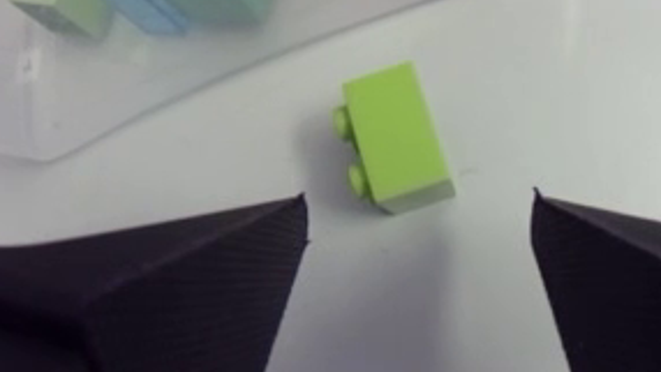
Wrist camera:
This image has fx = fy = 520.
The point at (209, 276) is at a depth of 7.5 centimeters.
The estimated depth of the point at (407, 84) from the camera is 12.4 centimeters.
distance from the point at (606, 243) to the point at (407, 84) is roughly 6.8 centimeters
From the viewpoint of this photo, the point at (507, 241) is 14.2 centimeters away.
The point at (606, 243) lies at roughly 7.1 centimeters from the camera.
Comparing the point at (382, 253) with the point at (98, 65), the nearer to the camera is the point at (382, 253).
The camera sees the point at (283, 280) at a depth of 10.3 centimeters.
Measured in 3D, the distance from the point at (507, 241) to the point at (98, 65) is 16.3 centimeters.
